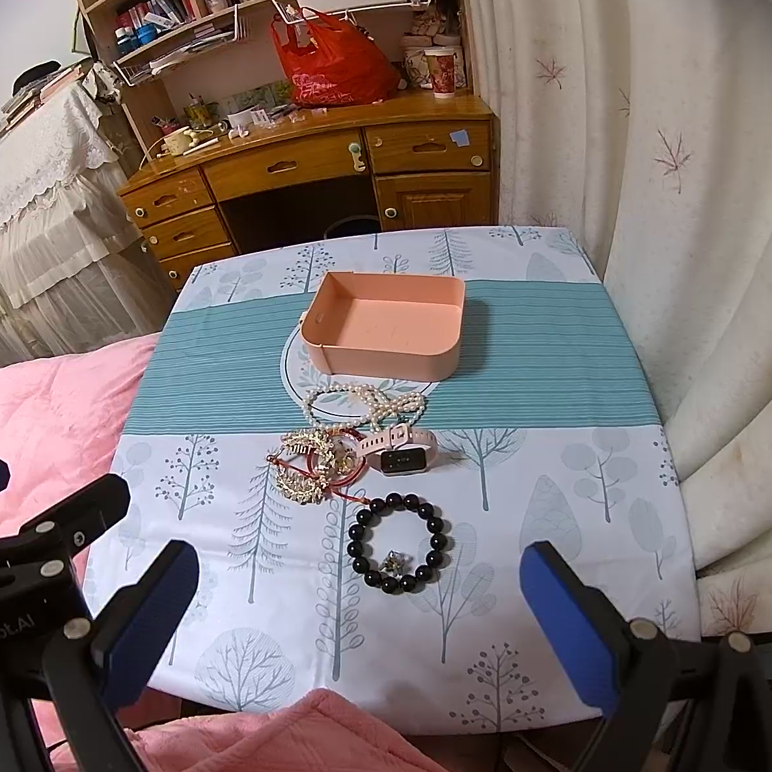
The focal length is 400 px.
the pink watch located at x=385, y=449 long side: 74 mm
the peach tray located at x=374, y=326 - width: 187 mm
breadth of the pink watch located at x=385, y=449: 46 mm
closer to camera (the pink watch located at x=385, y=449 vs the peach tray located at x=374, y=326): the pink watch
